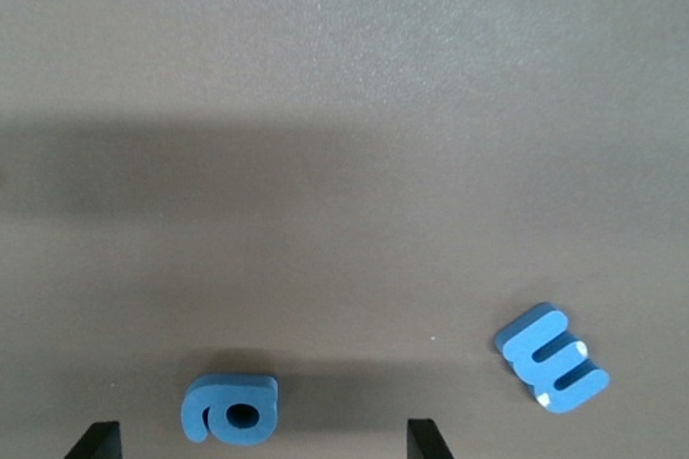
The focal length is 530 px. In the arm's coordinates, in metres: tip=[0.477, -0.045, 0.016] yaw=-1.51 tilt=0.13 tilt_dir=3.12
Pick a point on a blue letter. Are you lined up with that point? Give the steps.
Blue letter: at (230, 407)
Spot straight below the gripper: (266, 406)
Gap right in the image: about -0.013 m
Gap up in the image: about -0.003 m
Image right, in the arm's axes = (cos(yaw), sin(yaw)) = (cos(-1.51), sin(-1.51)) = (0.061, -0.998)
Image up, in the arm's axes = (-sin(yaw), cos(yaw)) = (0.998, 0.061)
Move = gap right * image right + gap up * image up = -0.013 * (0.061, -0.998) + (-0.003) * (0.998, 0.061) = (-0.004, 0.013) m
New position = tip + move = (0.477, -0.045) + (-0.004, 0.013) = (0.473, -0.032) m
Distance to move = sqrt((-0.004)^2 + 0.013^2) = 0.014 m
Lined up (within 0.02 m)? 0.014 < 0.02, so yes
